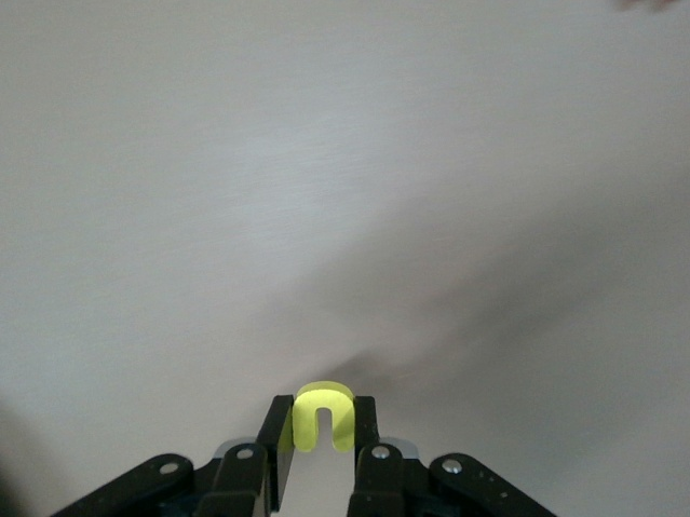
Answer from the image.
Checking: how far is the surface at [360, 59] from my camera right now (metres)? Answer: 0.193
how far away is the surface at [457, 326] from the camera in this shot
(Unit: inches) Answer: 7.9
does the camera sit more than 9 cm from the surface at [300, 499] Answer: yes
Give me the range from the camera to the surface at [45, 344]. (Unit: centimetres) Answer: 21.8
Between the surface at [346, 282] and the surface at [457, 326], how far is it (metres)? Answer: 0.058
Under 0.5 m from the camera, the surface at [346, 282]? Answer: yes
